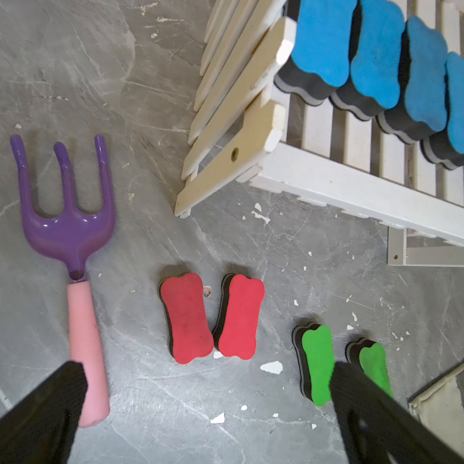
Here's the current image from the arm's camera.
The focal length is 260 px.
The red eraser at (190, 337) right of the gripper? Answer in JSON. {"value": false}
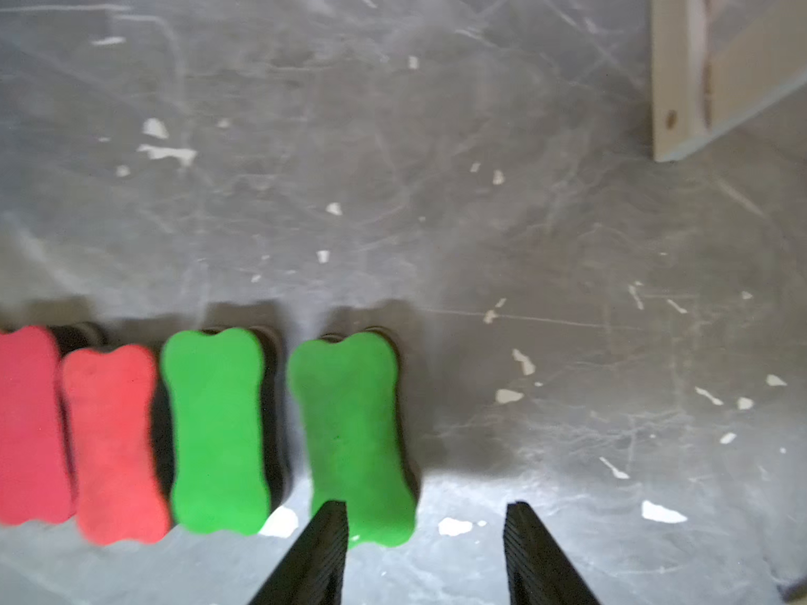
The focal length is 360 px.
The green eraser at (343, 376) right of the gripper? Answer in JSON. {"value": false}
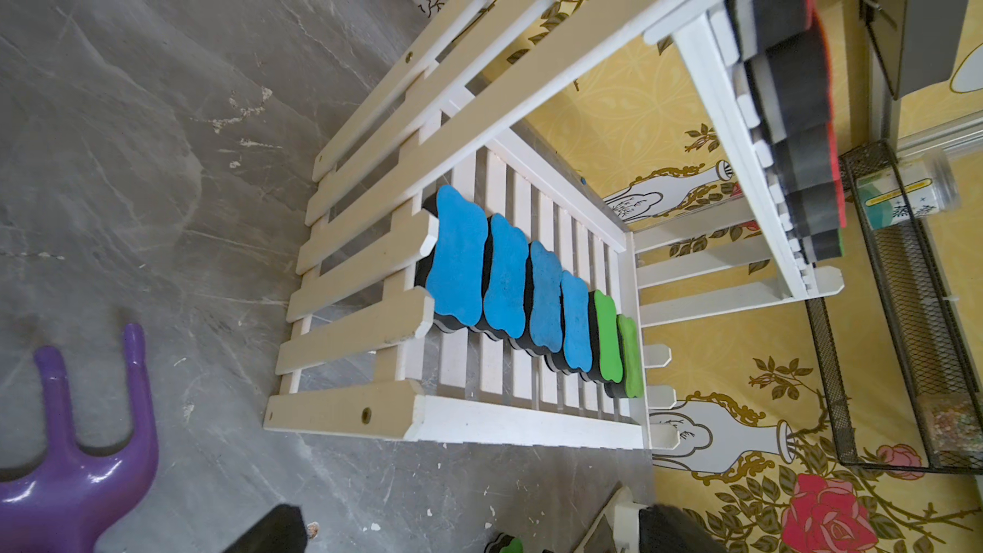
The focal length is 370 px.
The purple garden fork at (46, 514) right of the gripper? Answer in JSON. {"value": false}
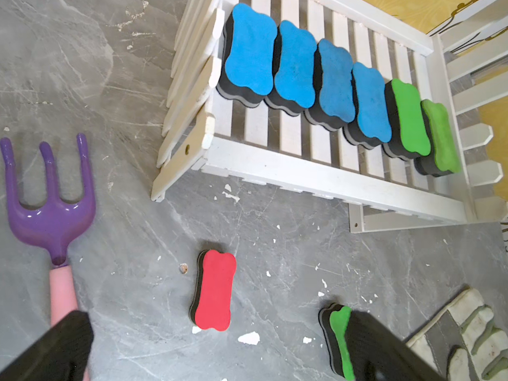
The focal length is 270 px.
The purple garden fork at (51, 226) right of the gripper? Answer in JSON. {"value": false}
